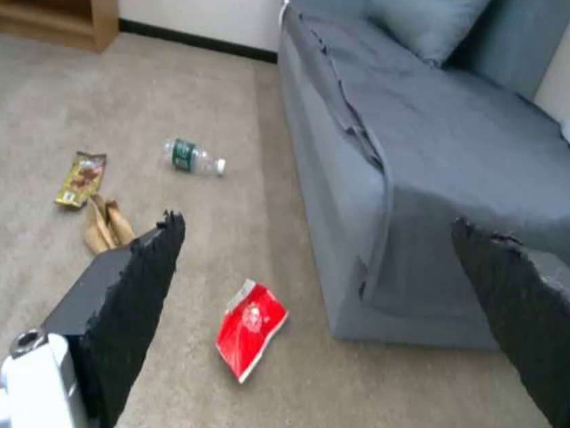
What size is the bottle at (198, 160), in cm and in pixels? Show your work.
Real size ~ 17.8 cm
Endpoints: (163, 147), (224, 171)
Apparent size = sqrt((224 - 163)**2 + (171 - 147)**2) = 66 px
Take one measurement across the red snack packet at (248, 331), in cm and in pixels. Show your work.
Real size ~ 9.3 cm
Endpoints: (224, 316), (267, 344)
Apparent size = sqrt((267 - 224)**2 + (344 - 316)**2) = 51 px
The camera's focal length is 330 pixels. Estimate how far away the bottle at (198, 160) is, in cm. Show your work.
Depth = focal length * real size / apparent size = 330 * 17.8 / 66 = 89.0 cm
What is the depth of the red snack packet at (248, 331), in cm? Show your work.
Depth = focal length * real size / apparent size = 330 * 9.3 / 51 = 60.2 cm
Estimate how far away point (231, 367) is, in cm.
56.9
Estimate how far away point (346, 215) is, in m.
0.577
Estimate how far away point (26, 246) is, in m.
0.670
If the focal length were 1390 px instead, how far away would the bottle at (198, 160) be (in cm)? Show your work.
Depth = focal length * real size / apparent size = 1390 * 17.8 / 66 = 374.9 cm
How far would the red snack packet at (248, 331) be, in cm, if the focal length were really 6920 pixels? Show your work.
Depth = focal length * real size / apparent size = 6920 * 9.3 / 51 = 1261.9 cm
